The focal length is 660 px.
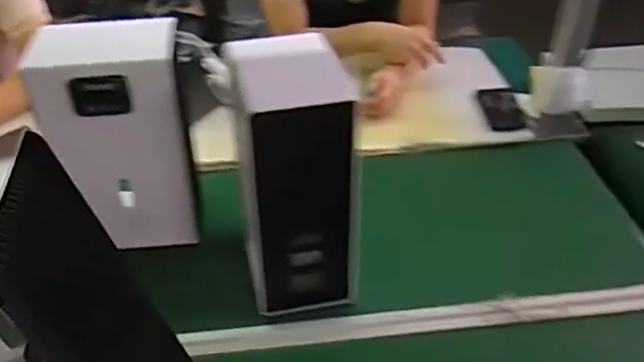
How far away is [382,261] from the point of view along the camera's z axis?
1.076 metres

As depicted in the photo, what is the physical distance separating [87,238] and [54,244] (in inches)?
1.62

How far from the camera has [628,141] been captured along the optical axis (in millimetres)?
1431

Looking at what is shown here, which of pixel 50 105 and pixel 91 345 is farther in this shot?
pixel 50 105

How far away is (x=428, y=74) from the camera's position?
58.44 inches

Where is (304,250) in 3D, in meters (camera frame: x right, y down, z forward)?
(-0.026, 0.098, 0.921)

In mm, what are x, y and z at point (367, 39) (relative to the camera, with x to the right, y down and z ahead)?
(92, -295, 1401)

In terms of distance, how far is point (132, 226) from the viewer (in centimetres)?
107.6

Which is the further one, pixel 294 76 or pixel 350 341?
pixel 350 341

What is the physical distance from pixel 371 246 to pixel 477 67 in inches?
23.32

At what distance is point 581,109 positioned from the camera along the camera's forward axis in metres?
1.303

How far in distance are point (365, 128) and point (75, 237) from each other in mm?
1059

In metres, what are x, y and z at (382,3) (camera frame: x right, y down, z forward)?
(0.138, -0.410, 1.569)

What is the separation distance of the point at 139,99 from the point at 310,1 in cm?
82.1

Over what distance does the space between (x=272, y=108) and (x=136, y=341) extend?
39.4 cm

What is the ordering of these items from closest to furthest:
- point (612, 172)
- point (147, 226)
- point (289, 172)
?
point (289, 172), point (147, 226), point (612, 172)

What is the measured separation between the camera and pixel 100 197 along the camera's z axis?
1.042 m

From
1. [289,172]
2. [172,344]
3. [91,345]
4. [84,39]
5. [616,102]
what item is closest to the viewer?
[91,345]

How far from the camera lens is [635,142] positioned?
1.401 m

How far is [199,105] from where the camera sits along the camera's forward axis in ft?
3.872

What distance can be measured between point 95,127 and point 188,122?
0.770 feet

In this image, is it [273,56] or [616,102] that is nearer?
[273,56]

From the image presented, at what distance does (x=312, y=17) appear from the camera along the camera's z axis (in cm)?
164.6
